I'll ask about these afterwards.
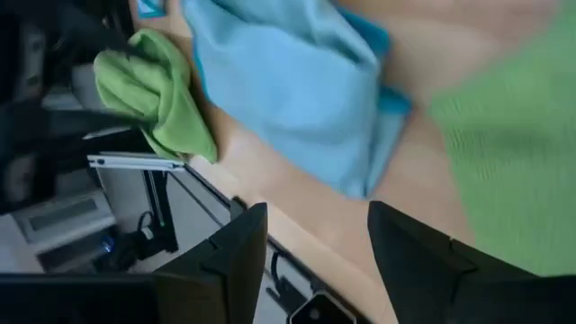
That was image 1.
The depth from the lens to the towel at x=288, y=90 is 6.7in.
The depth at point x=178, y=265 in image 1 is 2.4in.
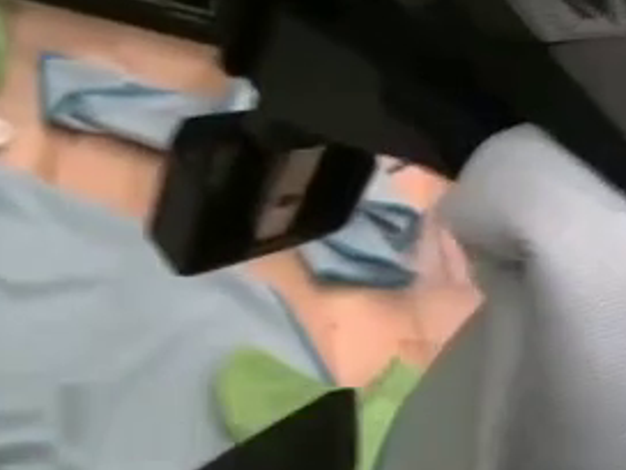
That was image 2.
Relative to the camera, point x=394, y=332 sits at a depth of 21.5in.
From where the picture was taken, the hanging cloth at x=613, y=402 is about 3.2in away.
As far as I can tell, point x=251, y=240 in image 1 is 3.1in from the camera.
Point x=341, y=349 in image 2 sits 20.7in from the camera.
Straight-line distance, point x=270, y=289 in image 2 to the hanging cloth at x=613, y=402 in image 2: 18.2in.
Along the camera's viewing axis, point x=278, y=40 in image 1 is 6.5in out.
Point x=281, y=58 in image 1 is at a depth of 6.6in.
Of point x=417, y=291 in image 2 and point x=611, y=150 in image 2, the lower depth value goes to point x=611, y=150 in image 2.
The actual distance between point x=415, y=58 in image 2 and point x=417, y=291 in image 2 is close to 18.3in.
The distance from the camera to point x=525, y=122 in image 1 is 4.9in.
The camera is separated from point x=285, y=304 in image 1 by 10.4in.
